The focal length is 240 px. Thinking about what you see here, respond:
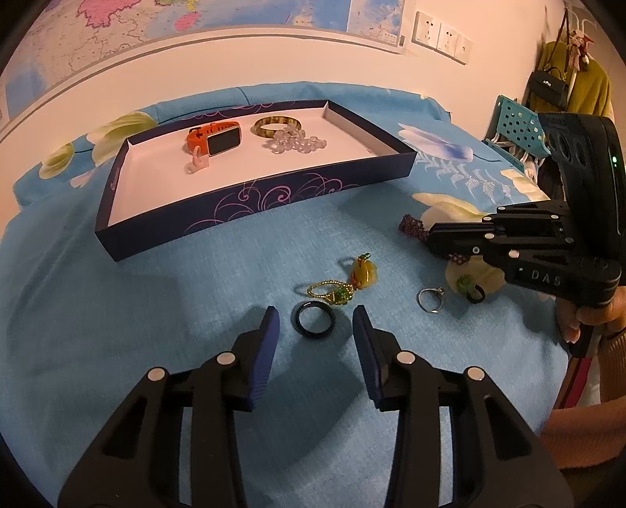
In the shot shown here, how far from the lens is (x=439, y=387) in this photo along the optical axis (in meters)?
0.062

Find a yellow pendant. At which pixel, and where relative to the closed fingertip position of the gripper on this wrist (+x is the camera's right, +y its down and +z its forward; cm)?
[363, 271], offset (2.9, -2.3, 1.3)

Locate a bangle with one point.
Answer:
(276, 125)

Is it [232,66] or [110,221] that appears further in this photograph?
[232,66]

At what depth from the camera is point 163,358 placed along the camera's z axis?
0.102m

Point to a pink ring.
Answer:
(197, 164)

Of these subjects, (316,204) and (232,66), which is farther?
(232,66)

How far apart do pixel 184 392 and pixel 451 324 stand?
0.499 feet

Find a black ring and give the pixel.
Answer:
[315,323]

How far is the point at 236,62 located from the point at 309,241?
33.6cm

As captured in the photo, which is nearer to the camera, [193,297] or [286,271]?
[193,297]

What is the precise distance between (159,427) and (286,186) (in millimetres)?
167

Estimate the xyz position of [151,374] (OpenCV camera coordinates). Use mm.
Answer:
(-56, 42, 61)

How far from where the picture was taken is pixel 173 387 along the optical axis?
0.061 metres

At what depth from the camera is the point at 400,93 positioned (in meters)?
0.441

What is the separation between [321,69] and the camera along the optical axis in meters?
0.349

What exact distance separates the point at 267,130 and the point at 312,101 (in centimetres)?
10.7

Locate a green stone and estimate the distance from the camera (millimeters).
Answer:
[469,287], 150 millimeters

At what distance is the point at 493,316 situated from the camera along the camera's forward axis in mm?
140

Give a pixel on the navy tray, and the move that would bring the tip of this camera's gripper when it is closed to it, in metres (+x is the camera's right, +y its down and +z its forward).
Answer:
(254,203), offset (-0.045, -0.071, 0.043)

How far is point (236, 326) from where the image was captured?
4.82 inches

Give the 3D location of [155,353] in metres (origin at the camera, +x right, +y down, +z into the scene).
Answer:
(-0.088, 0.056, 0.103)

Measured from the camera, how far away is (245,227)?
0.170 m
